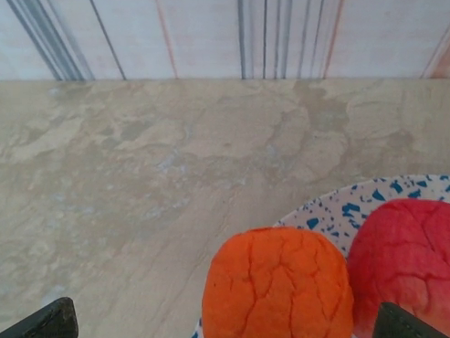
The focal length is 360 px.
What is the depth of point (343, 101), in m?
0.233
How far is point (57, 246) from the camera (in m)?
0.207
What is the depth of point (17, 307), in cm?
19.3
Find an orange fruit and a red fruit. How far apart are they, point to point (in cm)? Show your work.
Orange fruit: pixel (277, 296), depth: about 12.7 cm
Red fruit: pixel (430, 273), depth: about 12.2 cm
Gap across the image: about 5.2 cm
Depth gap = 12.7 - 12.2 = 0.5 cm
Straight-line distance = sqrt(gap across the image^2 + depth gap^2) = sqrt(5.2^2 + 0.5^2) = 5.2 cm
